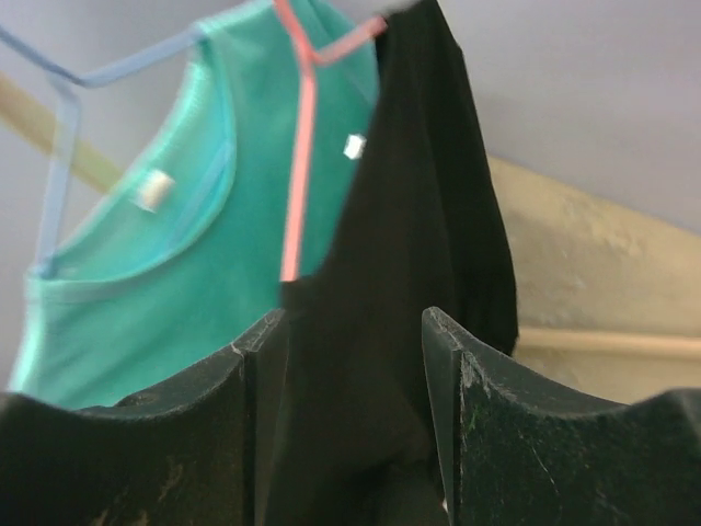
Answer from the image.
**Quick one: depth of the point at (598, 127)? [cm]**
Approximately 55.9 centimeters.

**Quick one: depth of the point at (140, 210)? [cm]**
Approximately 28.5 centimeters.

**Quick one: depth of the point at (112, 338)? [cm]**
Approximately 28.2 centimeters.

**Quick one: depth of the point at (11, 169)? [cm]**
Approximately 54.3 centimeters.

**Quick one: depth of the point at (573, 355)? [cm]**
Approximately 55.9 centimeters.

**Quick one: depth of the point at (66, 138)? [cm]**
Approximately 30.6 centimeters.

